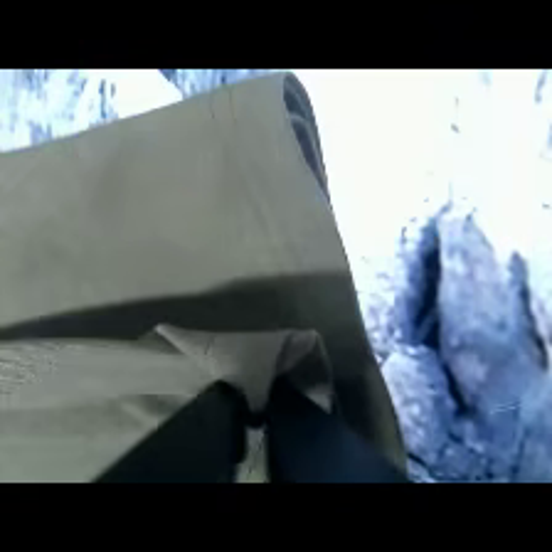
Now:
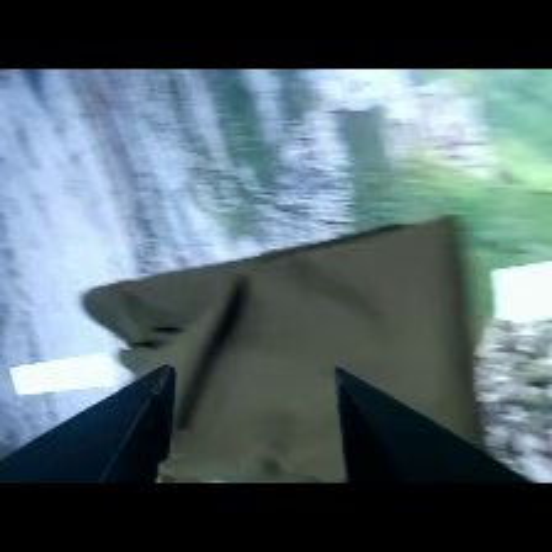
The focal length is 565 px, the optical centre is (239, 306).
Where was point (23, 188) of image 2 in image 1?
out of view
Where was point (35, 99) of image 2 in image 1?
out of view
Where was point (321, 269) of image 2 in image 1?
out of view
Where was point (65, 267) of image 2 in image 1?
out of view
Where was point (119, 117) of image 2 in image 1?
out of view
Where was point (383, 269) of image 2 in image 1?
out of view
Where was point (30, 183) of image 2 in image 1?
out of view
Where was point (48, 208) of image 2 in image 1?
out of view
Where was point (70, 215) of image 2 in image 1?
out of view
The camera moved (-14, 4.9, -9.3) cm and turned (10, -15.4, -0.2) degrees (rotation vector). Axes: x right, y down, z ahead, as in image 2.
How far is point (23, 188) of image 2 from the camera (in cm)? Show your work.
Match in image 1: out of view, so can't triangulate
Estimated depth ≈ 61.4 cm
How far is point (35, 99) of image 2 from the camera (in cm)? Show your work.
Match in image 1: out of view, so can't triangulate
Estimated depth ≈ 56.6 cm
